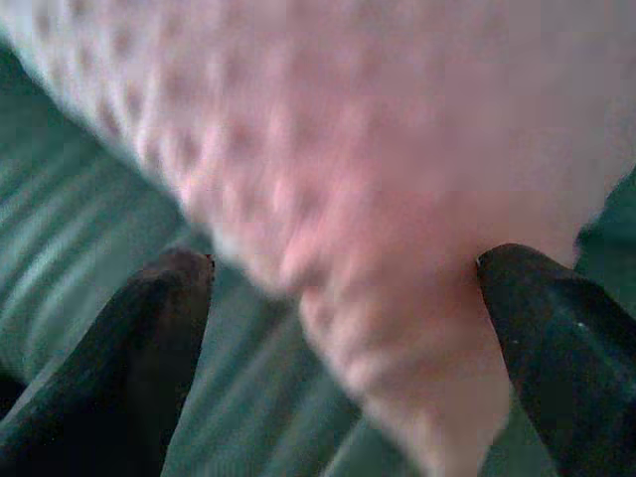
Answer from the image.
Depth to the surface at (415, 198), please.
[A] 20.6 cm [B] 14.0 cm [C] 9.6 cm
Answer: C
Roughly how far is the surface at (387, 51) from the surface at (415, 198) in the actual scene?
[A] 3.9 cm [B] 6.3 cm
Answer: A
the depth at the surface at (273, 123)?
[A] 20.4 cm [B] 10.0 cm
Answer: B
depth of the surface at (387, 51)
[A] 10.1 cm [B] 17.5 cm [C] 30.1 cm [D] 52.0 cm
Answer: A
need distance the surface at (403, 230) to the surface at (332, 69)
[A] 8.6 cm [B] 2.3 cm [C] 4.5 cm [D] 16.5 cm
Answer: C
Let me check the distance from the surface at (428, 214) to the surface at (356, 22).
[A] 1.0 cm [B] 1.7 cm [C] 5.2 cm [D] 3.0 cm
Answer: C
What's the distance from my viewpoint to the surface at (428, 214)?
[A] 14.1 cm [B] 20.7 cm [C] 9.6 cm [D] 6.5 cm
Answer: C
what is distance of the surface at (403, 230) to the camera
[A] 6.3 cm [B] 9.4 cm
Answer: B
